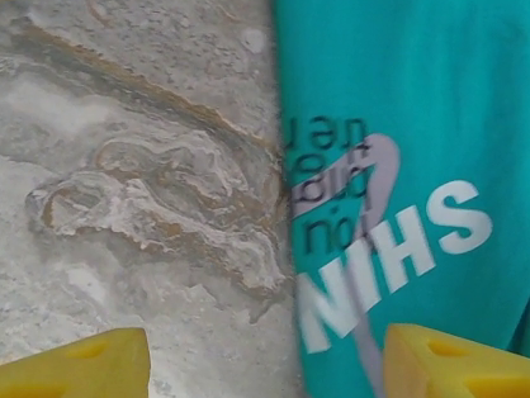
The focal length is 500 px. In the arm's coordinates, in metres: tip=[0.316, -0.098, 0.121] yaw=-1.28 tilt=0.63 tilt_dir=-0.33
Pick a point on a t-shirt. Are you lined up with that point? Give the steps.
T-shirt: pixel (479, 52)
Going straight down, the gripper lands at: (157, 271)
Offset right in the image ≈ 0.156 m
Offset up in the image ≈ 0.099 m
Image right, in the arm's axes = (cos(yaw), sin(yaw)) = (cos(-1.28), sin(-1.28)) = (0.287, -0.958)
Image up, in the arm's axes = (-sin(yaw), cos(yaw)) = (0.958, 0.287)
Move = offset right * image right + offset up * image up = 0.156 * (0.287, -0.958) + 0.099 * (0.958, 0.287) = (0.140, -0.121) m
Goal = tip + move = (0.316, -0.098) + (0.140, -0.121) = (0.456, -0.219) m
Length of the move = sqrt(0.140^2 + (-0.121)^2) = 0.185 m
Lined up (within 0.02 m)? 0.185 >= 0.02, so no
